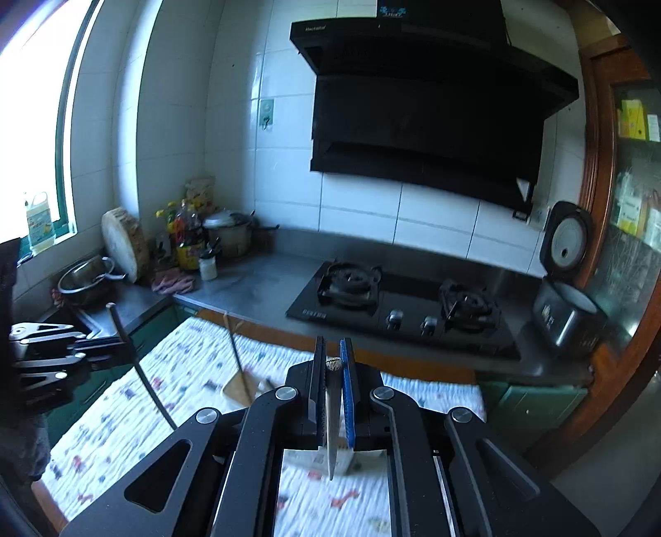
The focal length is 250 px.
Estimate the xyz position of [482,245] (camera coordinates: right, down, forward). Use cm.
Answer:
(64.4, -15.1, 92.5)

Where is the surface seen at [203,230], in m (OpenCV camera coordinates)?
(-0.538, -0.220, 0.983)

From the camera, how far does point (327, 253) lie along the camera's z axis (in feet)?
3.656

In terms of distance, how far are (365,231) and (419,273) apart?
0.290 m

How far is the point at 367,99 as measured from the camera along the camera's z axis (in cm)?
73.2

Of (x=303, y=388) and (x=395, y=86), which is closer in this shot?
(x=303, y=388)

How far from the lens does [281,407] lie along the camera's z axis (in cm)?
7.3

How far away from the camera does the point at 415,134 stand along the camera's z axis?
0.748 metres

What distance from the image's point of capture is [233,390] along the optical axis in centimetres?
32.3

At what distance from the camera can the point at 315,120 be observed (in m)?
0.818

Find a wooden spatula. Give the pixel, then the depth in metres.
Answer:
[240, 384], 0.335 metres

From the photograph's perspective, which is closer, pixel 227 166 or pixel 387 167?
pixel 387 167

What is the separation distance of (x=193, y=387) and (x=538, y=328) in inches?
44.33

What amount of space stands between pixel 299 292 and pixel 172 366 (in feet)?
1.595

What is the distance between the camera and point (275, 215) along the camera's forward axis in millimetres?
1139

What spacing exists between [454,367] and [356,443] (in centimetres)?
61.2

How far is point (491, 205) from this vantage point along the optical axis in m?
0.844

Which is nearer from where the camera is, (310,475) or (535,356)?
(310,475)
